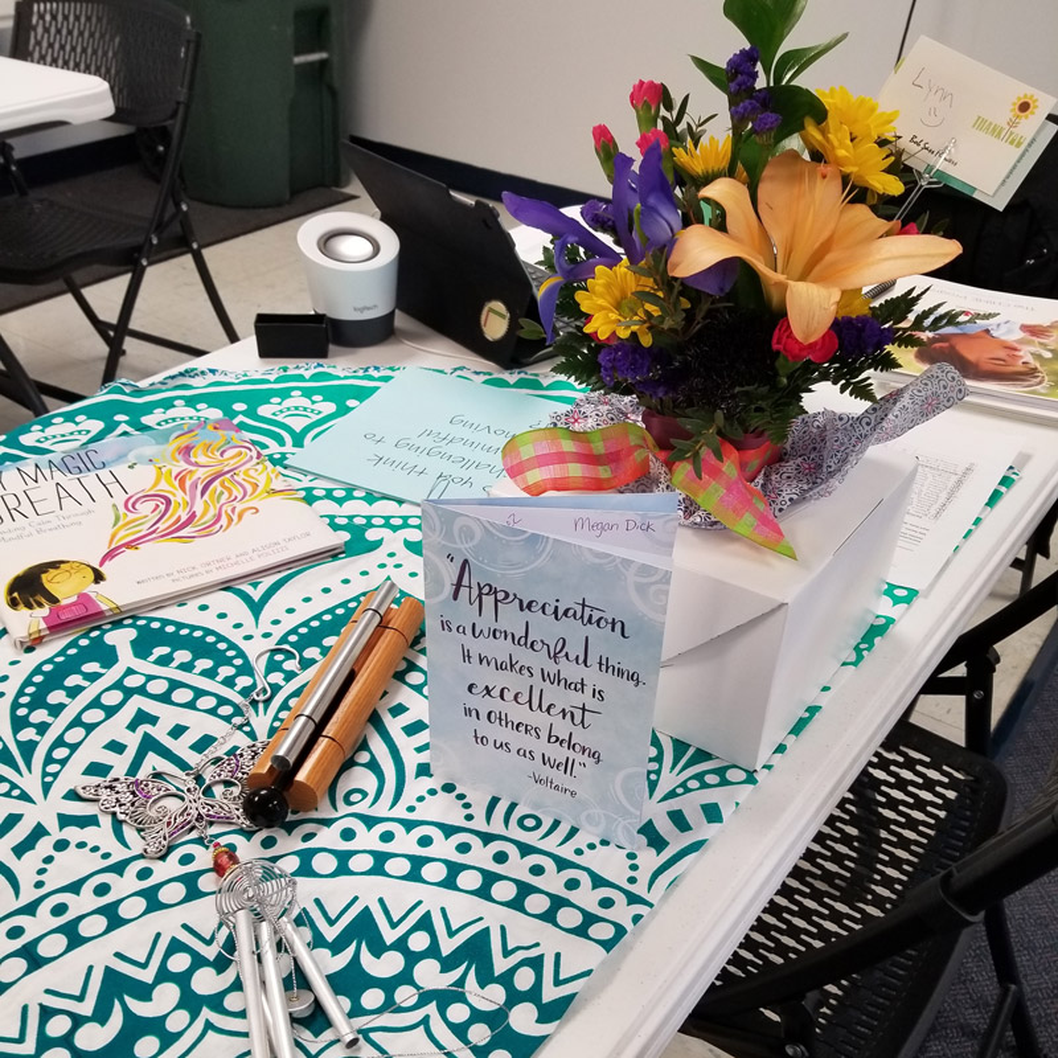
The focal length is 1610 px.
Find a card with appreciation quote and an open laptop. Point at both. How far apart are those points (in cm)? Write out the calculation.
Card with appreciation quote: at (549, 650), depth ≈ 84.3 cm
Open laptop: at (452, 261), depth ≈ 138.0 cm
Offset across the image ≈ 30.3 cm
Depth offset = 138.0 − 84.3 = 53.7 cm
Total distance = √(offset across the image² + depth offset²) = √(30.3² + 53.7²) = 61.7 cm
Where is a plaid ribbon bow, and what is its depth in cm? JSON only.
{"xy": [632, 462], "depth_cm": 94.3}
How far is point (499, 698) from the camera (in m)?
0.871
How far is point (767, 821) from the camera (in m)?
0.897
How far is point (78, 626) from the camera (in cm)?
100.6
